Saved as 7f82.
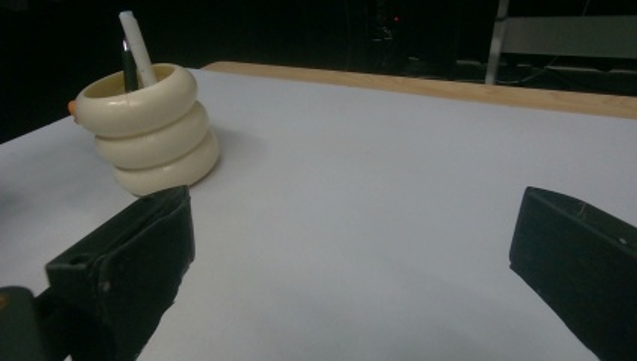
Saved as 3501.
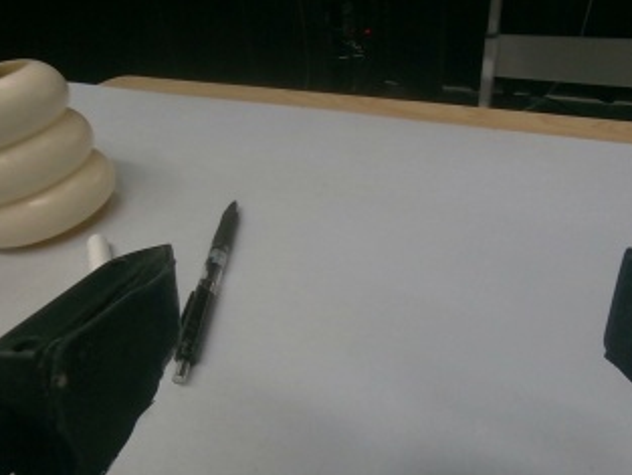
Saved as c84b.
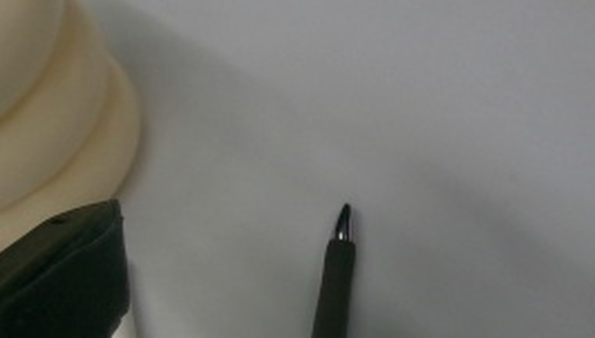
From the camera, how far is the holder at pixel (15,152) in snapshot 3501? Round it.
The depth is 0.27 meters.
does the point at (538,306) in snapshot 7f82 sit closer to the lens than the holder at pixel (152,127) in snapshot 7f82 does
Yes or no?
yes
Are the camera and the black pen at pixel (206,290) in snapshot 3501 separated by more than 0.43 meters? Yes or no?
no
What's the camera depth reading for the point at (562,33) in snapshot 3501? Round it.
The point at (562,33) in snapshot 3501 sits about 1.52 meters away.
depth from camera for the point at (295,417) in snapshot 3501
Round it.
Approximately 0.19 meters.
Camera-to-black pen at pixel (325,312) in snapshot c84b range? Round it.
The black pen at pixel (325,312) in snapshot c84b sits about 0.16 meters away.
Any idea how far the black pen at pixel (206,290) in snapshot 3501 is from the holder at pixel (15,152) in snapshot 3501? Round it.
Estimated: 0.14 meters.
